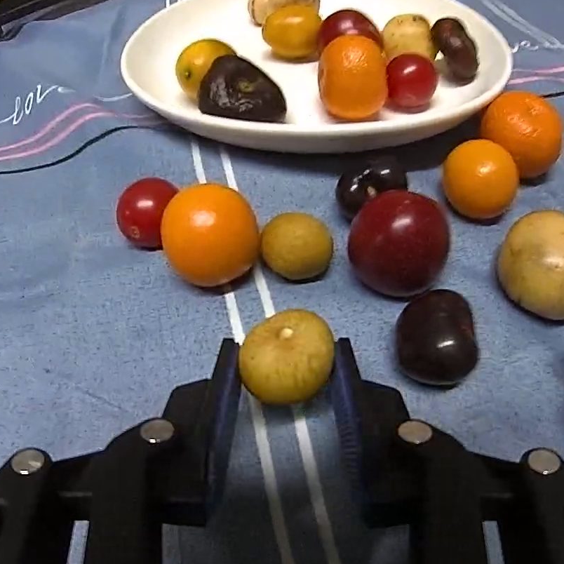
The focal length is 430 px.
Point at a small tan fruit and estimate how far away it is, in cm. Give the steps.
Pixel: (287, 357)
Edge pixels: (238, 357), (334, 357)
Size in the image = 334 - 238 = 96 px
True size: about 2.5 cm
Distance from the camera = focal length * true size / size in the image = 430 * 2.5 / 96 = 11.2 cm
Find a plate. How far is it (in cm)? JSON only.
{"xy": [158, 76], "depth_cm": 25.9}
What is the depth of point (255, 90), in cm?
20.7
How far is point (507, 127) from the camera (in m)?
0.18
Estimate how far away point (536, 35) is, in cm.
30.8
